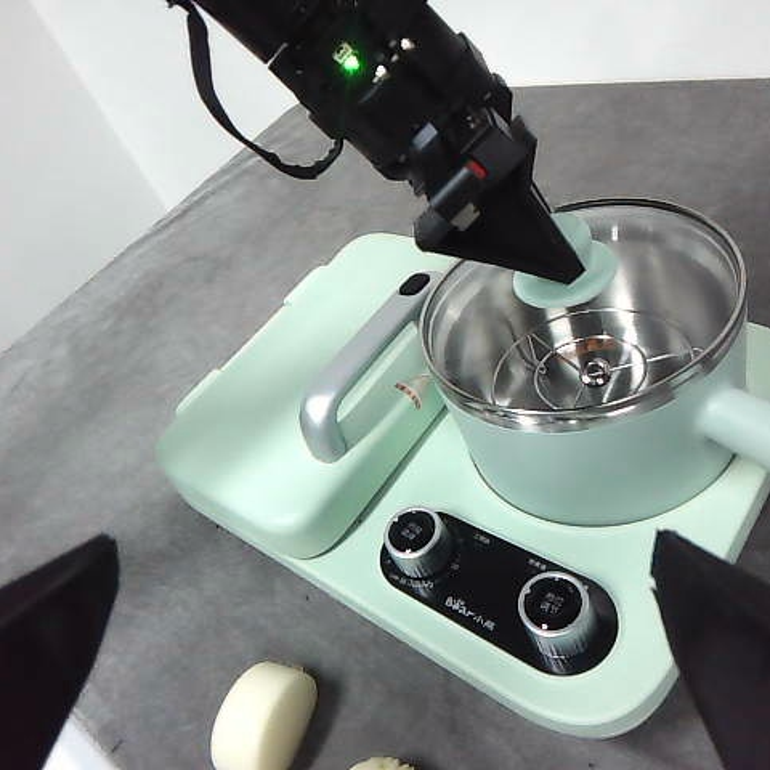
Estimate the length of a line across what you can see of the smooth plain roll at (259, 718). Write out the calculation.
Real size ≈ 4.8 cm
Edge pixels: (221, 703), (303, 736)
Size in pixels = √((303 - 221)² + (736 - 703)²) = 88 px
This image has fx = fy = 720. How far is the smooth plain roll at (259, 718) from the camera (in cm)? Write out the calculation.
Distance from the camera = focal length · real size / size in pixels = 720 · 4.8 / 88 = 39.3 cm
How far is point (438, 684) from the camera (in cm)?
40.2
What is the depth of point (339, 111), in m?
0.305
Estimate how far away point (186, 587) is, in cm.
51.3
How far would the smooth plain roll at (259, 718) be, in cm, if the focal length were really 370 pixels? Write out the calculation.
Distance from the camera = focal length · real size / size in pixels = 370 · 4.8 / 88 = 20.2 cm
